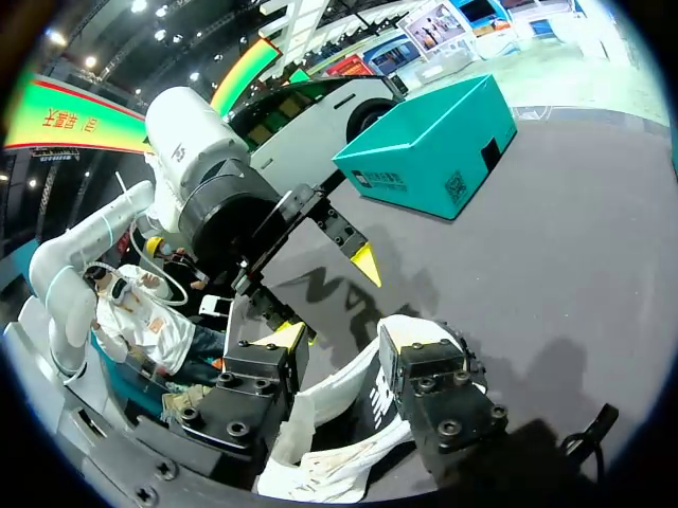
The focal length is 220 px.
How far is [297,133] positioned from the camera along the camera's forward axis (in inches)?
88.02

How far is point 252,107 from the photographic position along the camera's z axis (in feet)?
6.655

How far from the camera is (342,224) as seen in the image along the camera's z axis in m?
0.189

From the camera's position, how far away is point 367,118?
96.18 inches

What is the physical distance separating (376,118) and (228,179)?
2825mm

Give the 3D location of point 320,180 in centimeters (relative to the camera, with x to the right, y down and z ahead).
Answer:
(-27.4, -73.7, 252.7)

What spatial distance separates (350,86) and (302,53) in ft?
16.021

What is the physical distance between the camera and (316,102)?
219.0 cm

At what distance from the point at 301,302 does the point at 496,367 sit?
0.398m

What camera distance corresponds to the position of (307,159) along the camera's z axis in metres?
2.381

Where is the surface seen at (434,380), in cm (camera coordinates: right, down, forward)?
(3.2, 4.9, 6.5)

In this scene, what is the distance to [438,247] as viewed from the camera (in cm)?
31.3

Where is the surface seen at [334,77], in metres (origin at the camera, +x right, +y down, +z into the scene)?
(-0.119, -1.997, 2.164)

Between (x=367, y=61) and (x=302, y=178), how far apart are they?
5.874m

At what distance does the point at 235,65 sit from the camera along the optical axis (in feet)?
13.994

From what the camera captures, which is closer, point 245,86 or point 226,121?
point 226,121

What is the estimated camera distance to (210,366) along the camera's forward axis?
103.7 centimetres

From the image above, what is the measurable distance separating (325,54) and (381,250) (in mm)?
7545

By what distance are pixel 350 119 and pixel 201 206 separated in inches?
105.81

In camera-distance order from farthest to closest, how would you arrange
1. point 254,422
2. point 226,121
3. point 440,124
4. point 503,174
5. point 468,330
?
point 226,121
point 503,174
point 440,124
point 468,330
point 254,422

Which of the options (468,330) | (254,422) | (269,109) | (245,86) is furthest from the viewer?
(245,86)

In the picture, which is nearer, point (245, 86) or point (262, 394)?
point (262, 394)

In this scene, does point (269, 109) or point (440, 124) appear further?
point (269, 109)
